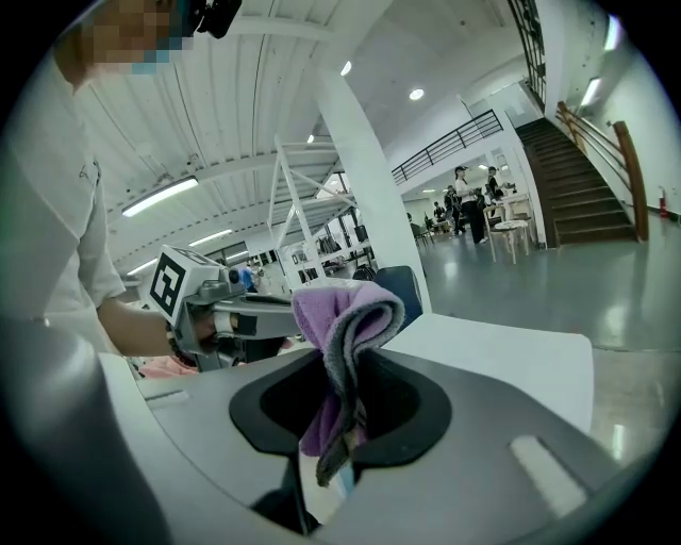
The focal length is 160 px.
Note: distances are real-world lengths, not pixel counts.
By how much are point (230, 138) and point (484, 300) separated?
129.74 inches

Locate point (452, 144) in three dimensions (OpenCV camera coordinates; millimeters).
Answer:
(3490, -3949, 3669)

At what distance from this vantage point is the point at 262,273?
443.4cm

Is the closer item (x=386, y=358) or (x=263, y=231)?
(x=386, y=358)

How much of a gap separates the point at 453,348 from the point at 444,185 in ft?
20.524

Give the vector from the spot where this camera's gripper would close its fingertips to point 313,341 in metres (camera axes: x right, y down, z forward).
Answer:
(-0.013, -0.004, -0.003)

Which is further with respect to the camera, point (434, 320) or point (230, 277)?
point (434, 320)

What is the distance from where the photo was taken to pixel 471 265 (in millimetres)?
1880

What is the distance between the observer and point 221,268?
17.4 cm

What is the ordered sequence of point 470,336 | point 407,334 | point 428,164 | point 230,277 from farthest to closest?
point 428,164
point 407,334
point 470,336
point 230,277

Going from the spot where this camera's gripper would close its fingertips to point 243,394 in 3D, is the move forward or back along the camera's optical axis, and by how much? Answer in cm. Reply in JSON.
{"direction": "back", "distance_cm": 5.7}

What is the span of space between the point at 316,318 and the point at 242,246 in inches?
211.94

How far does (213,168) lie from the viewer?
66.61 inches

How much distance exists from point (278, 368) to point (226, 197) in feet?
12.229

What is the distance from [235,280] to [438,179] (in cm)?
638.5

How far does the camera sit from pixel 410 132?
4245 mm

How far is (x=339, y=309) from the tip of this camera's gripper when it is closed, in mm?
27

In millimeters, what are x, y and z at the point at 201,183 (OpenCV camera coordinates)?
(-2011, -1230, 1691)

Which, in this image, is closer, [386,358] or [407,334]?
[386,358]

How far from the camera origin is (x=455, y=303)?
133.8 centimetres

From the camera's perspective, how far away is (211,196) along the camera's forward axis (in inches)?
92.64

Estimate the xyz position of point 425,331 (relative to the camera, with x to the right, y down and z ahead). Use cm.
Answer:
(30.5, 22.9, 52.9)

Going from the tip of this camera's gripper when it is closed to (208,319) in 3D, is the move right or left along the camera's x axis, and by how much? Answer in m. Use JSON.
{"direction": "left", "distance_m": 0.138}

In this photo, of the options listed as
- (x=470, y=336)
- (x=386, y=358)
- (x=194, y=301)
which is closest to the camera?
(x=386, y=358)

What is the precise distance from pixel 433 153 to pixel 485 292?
5343 millimetres

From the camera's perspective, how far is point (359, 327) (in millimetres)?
98

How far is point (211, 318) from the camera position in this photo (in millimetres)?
140
